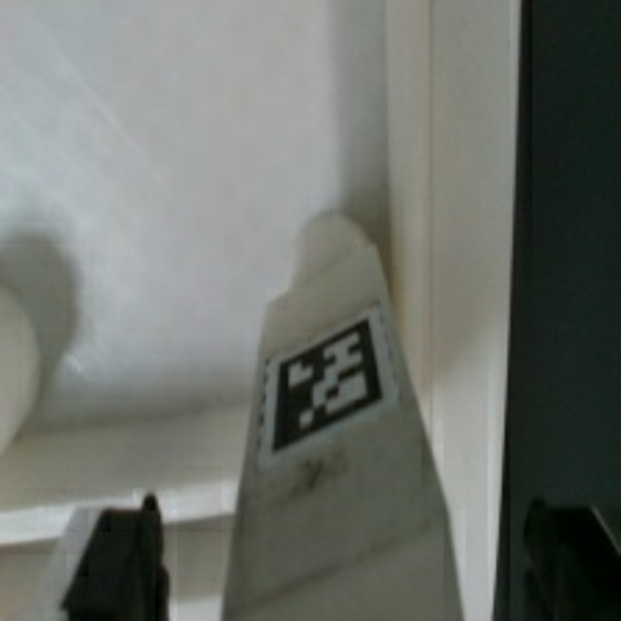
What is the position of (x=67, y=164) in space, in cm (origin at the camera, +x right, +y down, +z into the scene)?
(-7.5, -2.4, 13.4)

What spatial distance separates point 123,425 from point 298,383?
91 mm

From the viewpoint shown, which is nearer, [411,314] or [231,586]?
[231,586]

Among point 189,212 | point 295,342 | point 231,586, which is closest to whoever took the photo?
point 231,586

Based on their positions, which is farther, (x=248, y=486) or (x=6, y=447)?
(x=6, y=447)

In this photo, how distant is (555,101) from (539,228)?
0.02 metres

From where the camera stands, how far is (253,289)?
142 millimetres

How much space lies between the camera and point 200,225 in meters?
0.14

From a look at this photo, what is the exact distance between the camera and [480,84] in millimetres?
104

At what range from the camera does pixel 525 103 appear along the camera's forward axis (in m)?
0.13

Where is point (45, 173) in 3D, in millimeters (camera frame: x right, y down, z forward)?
(-82, -23, 134)

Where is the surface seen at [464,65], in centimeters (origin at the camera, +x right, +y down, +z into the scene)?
(3.5, -3.2, 10.3)

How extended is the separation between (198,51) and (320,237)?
46 mm

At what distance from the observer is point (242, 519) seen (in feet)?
0.22

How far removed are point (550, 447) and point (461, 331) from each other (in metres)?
0.07

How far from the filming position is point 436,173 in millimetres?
108

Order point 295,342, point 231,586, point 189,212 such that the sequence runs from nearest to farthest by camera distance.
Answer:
point 231,586
point 295,342
point 189,212

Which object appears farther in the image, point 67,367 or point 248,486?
point 67,367

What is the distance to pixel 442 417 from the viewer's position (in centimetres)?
12.3

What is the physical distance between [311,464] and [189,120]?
0.278 feet

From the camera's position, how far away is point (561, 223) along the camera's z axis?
141mm

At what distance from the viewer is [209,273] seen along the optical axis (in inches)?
5.56
